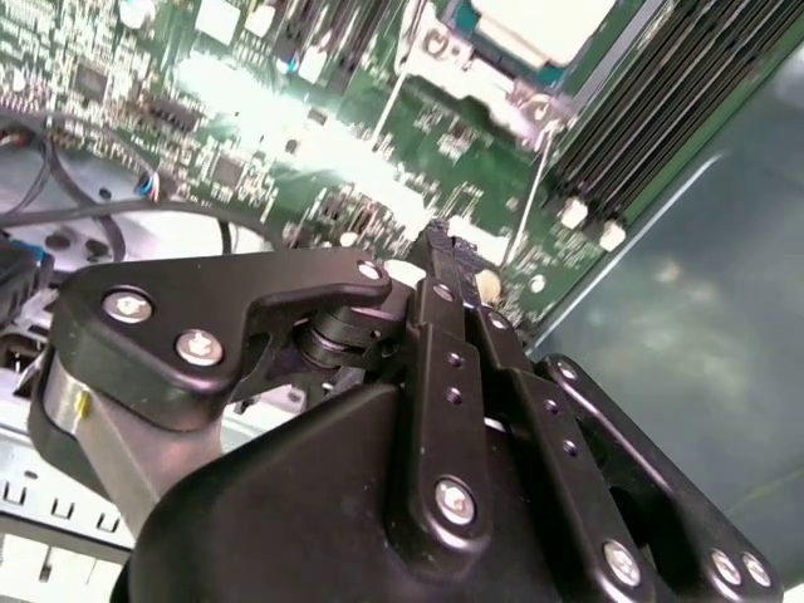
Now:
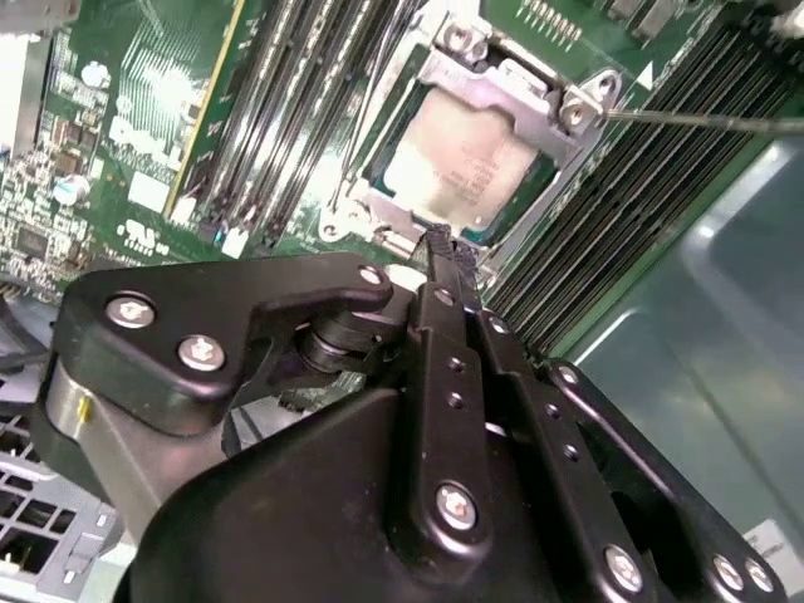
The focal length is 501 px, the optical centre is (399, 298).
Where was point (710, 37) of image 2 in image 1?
out of view
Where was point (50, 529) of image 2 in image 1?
hidden
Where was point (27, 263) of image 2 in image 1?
[83, 107]
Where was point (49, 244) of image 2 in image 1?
[108, 84]
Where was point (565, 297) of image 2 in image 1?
[647, 144]
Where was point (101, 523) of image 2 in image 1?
hidden
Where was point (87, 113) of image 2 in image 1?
out of view
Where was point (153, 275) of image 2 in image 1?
on the gripper
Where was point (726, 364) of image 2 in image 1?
out of view
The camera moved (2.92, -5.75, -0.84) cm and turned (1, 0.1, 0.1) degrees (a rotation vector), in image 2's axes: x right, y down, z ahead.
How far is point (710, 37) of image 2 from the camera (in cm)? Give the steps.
Same point in image 1: out of view, so can't triangulate
Depth: about 15.3 cm
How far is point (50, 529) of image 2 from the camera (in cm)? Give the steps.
Same point in image 1: hidden, so can't triangulate
Depth: about 21.0 cm
